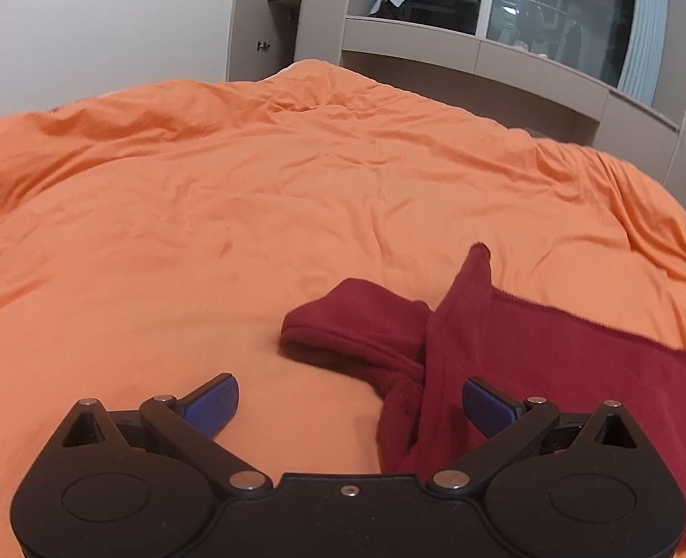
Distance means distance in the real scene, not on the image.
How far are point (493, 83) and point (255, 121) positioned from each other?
53.32 inches

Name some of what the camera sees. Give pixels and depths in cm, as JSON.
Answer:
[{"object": "orange duvet", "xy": [207, 217], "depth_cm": 42.9}, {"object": "maroon garment", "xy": [555, 362], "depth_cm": 27.0}]

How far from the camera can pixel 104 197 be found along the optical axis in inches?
14.21

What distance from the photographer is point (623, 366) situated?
0.895 ft

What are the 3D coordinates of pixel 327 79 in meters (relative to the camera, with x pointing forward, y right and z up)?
(1.086, -0.059, 0.703)

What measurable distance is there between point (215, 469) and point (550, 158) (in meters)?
0.956

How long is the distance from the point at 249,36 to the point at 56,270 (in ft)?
6.623

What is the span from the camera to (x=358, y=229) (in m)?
0.449

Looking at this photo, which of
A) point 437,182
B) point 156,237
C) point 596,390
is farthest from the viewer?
point 437,182

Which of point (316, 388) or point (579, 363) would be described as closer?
point (316, 388)

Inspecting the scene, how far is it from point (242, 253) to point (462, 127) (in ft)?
2.647

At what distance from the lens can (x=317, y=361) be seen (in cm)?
18.7

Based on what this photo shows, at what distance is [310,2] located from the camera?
1.495 m

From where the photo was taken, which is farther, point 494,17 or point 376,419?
point 494,17

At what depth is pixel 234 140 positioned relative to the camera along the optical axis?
0.670 meters

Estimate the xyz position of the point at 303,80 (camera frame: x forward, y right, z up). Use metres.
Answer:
(1.030, -0.136, 0.666)

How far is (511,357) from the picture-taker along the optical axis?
27.5cm

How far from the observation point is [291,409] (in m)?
0.151
